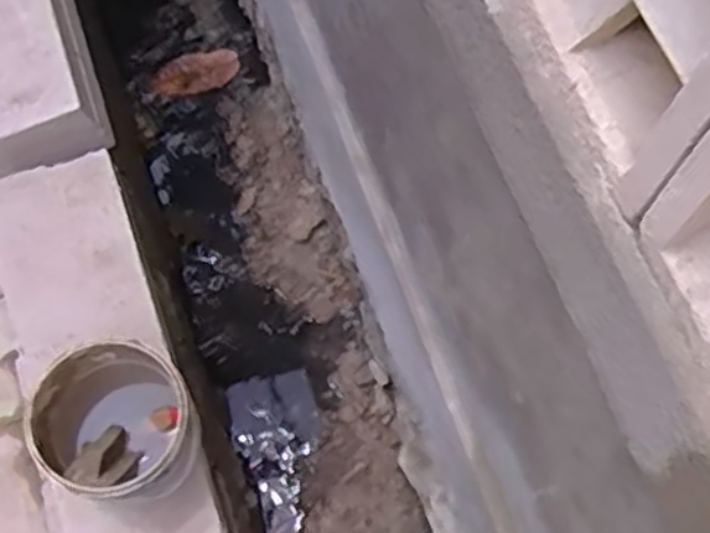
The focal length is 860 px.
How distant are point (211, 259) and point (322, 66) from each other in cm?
62.3

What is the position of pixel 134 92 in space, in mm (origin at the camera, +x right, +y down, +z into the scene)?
(-473, -373, 1834)

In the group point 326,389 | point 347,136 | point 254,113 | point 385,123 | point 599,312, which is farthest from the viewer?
point 254,113

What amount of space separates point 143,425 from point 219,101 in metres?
0.945

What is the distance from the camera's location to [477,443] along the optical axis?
3.193 feet

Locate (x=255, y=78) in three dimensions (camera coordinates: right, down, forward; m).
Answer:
(-0.209, -0.395, 1.811)

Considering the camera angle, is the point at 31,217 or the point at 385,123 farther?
the point at 31,217

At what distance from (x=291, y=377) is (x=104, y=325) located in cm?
49.9

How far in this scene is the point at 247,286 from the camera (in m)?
1.701

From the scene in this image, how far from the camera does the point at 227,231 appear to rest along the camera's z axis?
1.723 meters

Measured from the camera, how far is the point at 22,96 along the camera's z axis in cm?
126.2

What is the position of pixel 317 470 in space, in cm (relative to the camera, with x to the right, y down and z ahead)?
(-6.9, 37.5, 159.0)

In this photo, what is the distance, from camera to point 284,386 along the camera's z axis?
5.378 ft

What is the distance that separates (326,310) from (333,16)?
716mm

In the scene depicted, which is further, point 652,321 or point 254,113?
point 254,113

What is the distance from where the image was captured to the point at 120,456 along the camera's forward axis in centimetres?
101.8

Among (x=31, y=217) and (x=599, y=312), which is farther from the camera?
(x=31, y=217)

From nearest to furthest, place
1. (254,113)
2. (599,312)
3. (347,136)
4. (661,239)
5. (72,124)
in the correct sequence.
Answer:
(661,239)
(599,312)
(347,136)
(72,124)
(254,113)

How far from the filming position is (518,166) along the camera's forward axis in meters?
0.561

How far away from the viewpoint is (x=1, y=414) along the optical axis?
1282 mm

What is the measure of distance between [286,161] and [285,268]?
0.229 metres

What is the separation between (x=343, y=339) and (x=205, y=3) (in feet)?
2.662

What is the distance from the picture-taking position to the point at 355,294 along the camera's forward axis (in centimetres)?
167.9
